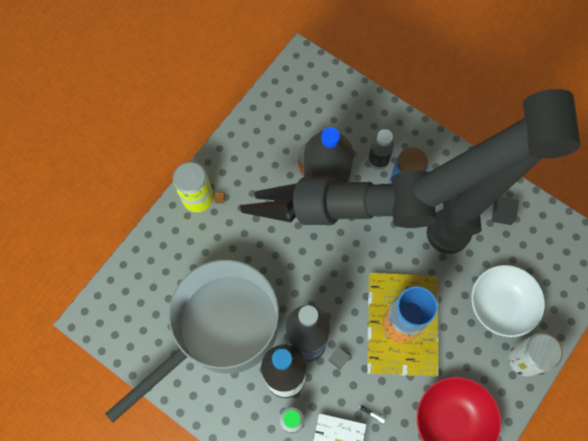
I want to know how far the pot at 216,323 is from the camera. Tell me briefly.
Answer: Roughly 144 cm.
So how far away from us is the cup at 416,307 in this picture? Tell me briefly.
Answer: Somewhere near 132 cm.
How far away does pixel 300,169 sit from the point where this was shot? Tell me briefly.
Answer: 152 cm.
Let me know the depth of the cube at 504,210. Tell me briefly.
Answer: 147 cm, roughly.
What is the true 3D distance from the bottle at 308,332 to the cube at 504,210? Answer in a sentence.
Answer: I'd say 52 cm.
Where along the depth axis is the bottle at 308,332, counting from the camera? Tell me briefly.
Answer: Estimated at 121 cm.
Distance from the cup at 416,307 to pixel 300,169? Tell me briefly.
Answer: 39 cm
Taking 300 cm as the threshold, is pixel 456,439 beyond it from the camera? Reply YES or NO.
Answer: NO.
